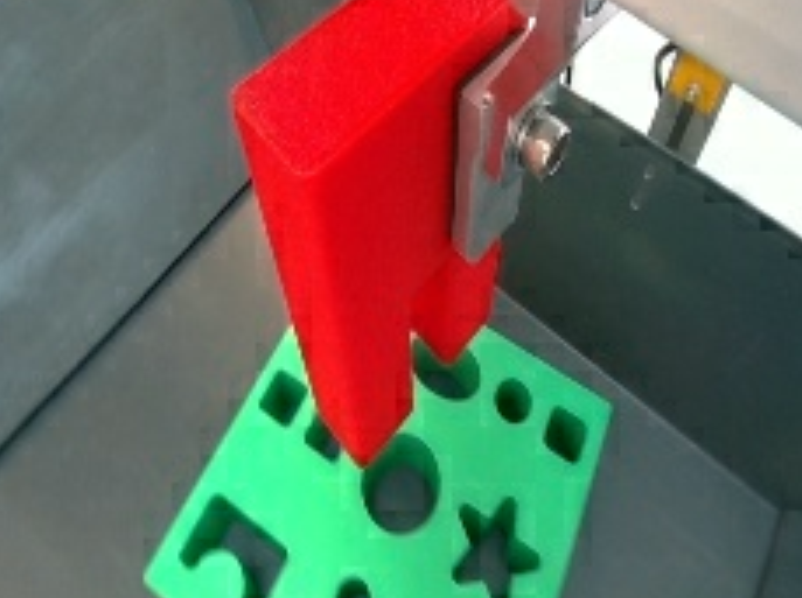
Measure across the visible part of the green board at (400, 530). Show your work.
True size ~ 23.8 cm
Edges: (204, 475), (561, 576)
Apparent size = sqrt((561 - 204)**2 + (576 - 475)**2) = 371 px
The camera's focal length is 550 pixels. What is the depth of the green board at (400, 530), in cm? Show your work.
Distance = focal length * true size / apparent size = 550 * 23.8 / 371 = 35.3 cm
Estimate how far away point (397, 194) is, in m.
0.126
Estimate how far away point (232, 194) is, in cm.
52.4
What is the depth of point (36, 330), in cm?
43.1
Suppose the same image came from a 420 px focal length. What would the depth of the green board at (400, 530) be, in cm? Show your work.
Distance = focal length * true size / apparent size = 420 * 23.8 / 371 = 26.9 cm
